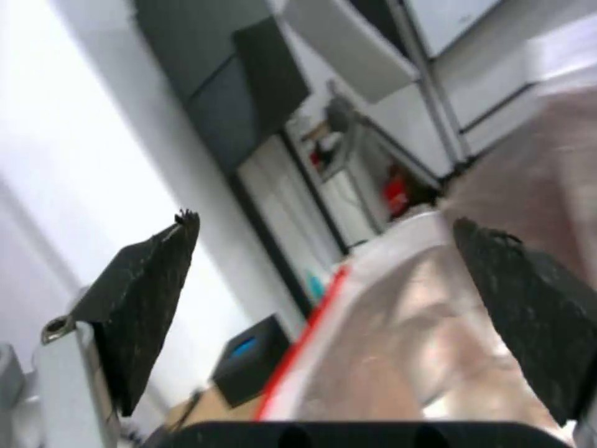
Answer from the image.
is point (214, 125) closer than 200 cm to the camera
yes
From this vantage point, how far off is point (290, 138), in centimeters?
From the viewpoint of this photo, point (290, 138) is 136.7 cm away.
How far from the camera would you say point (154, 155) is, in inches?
The z-distance from the camera to point (154, 155) is 32.6 in.
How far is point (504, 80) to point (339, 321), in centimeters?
The segment joining point (504, 80) and point (339, 321) has a length of 286.4 cm.
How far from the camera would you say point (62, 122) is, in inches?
The distance from the camera to point (62, 122) is 32.4 in.
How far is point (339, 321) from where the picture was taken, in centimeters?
Point (339, 321) sits 26.1 cm from the camera.
